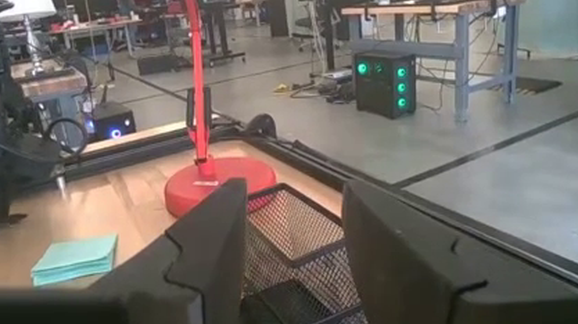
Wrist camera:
(1) Is pixel (287, 290) or is pixel (153, 0) the farther one from the camera?
A) pixel (153, 0)
B) pixel (287, 290)
Solution: A)
(2) How far back from pixel (562, 180) is pixel (423, 125) along the optical axis?
A) 2.05 metres
B) 0.60 metres
C) 1.36 metres
D) 0.90 metres
Solution: D)
(3) Is pixel (115, 208) less than 0.3 metres from the camera?
A) Yes
B) No
Solution: B)
(4) Does the gap between the lens and pixel (313, 93) exceed 6.7 metres?
A) Yes
B) No
Solution: B)
(5) please estimate depth for pixel (221, 33)
A) 12.86 metres
B) 7.74 metres
C) 4.66 metres
Solution: C)
